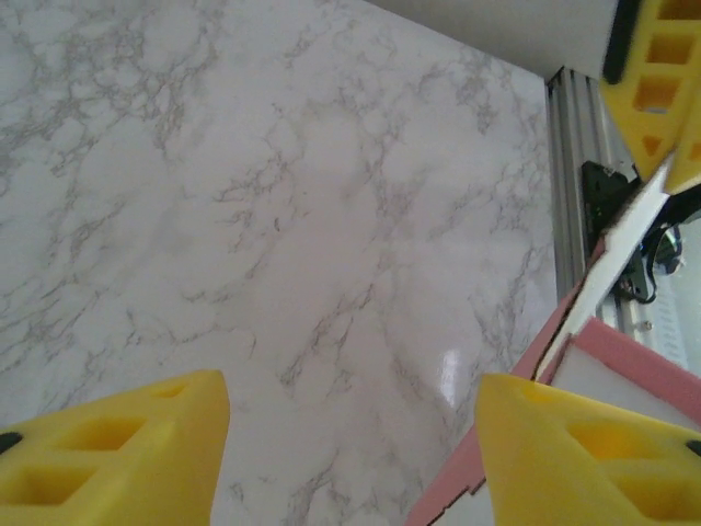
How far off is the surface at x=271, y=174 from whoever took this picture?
The camera is 434mm from the surface at x=271, y=174.
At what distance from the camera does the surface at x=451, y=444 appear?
Roughly 360mm from the viewpoint.
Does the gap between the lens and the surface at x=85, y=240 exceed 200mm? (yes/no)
yes
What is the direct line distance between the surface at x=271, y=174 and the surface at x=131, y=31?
Somewhere around 234mm.
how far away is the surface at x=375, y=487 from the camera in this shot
About 327mm from the camera.
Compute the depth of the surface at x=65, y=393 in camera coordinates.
Estimated at 297mm.
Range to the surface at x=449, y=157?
520mm from the camera.
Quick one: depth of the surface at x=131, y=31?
469mm or so.
